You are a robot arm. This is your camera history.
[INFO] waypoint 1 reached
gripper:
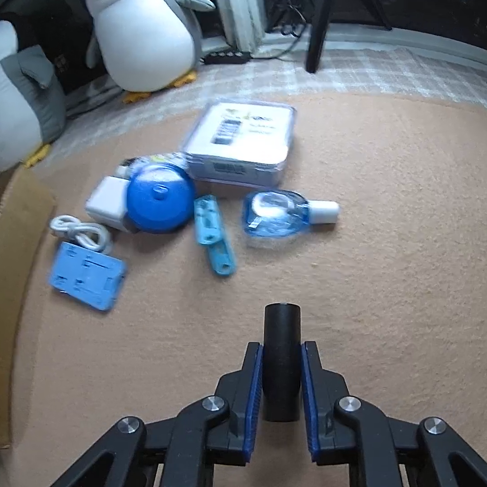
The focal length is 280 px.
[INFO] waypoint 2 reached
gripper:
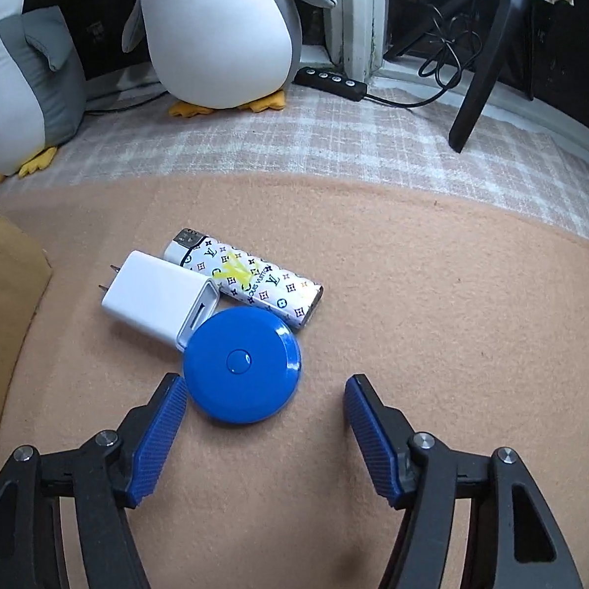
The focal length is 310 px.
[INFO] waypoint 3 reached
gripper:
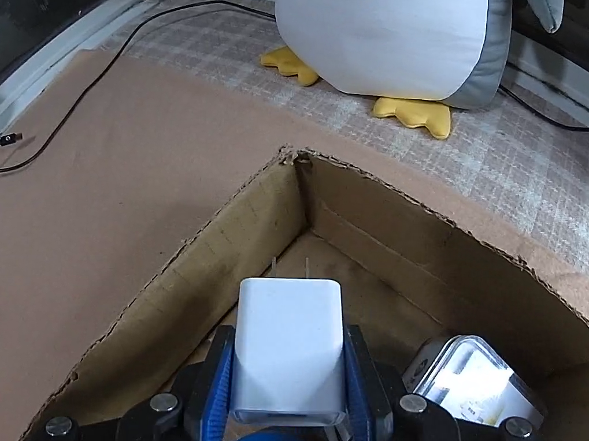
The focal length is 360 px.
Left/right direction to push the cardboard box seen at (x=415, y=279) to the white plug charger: left.
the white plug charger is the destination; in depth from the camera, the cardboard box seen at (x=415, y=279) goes closer
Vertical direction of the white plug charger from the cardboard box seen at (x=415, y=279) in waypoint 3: down
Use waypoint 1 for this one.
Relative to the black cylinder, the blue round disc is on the left in the image.
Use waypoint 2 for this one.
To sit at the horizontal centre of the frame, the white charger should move right.
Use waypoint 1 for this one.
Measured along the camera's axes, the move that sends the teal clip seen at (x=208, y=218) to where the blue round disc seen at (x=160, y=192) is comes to 36 millimetres left, 22 millimetres up and 9 millimetres forward.
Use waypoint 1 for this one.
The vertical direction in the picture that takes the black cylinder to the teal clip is up.
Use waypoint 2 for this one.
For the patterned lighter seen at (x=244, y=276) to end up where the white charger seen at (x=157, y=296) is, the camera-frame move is 38 millimetres left, 10 millimetres down and 13 millimetres back.
